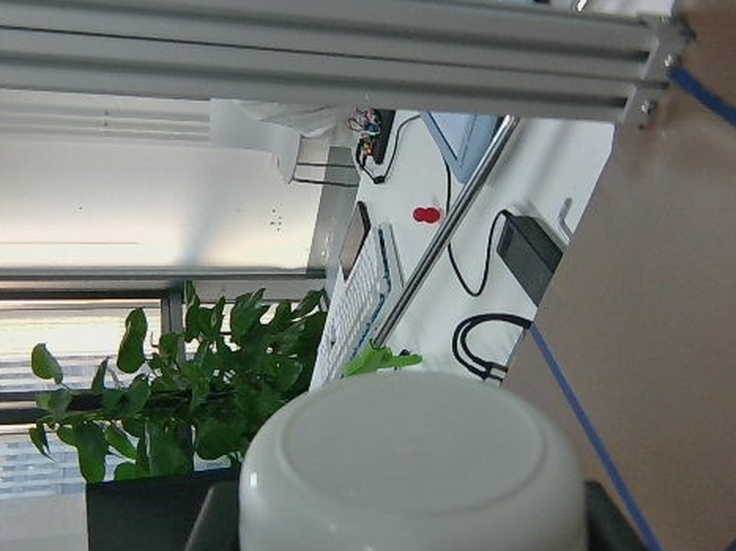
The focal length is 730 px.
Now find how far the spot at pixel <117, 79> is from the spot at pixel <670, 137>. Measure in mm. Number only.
334
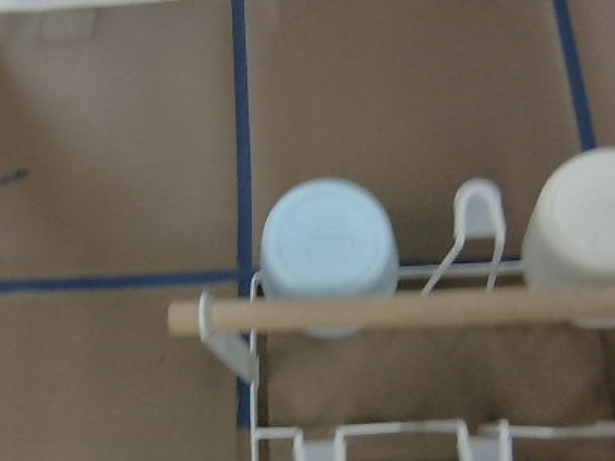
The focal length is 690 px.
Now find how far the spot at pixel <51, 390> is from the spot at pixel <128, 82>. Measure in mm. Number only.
236
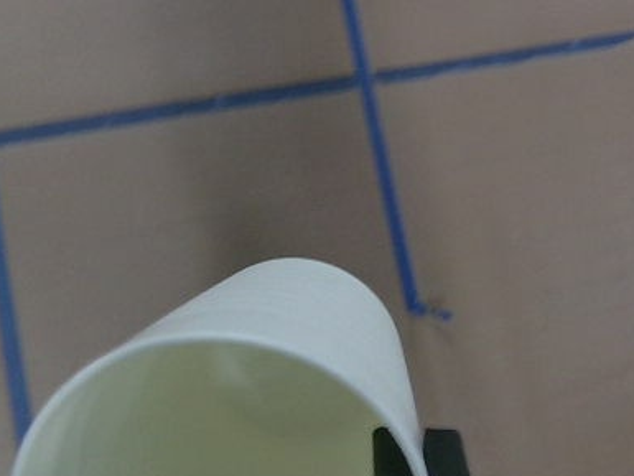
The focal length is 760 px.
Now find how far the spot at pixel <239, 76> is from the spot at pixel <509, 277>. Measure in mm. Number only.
219
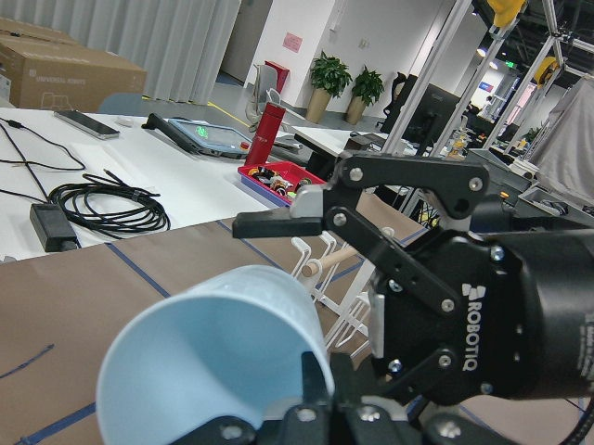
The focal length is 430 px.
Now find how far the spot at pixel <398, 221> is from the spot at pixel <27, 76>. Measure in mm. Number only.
2237
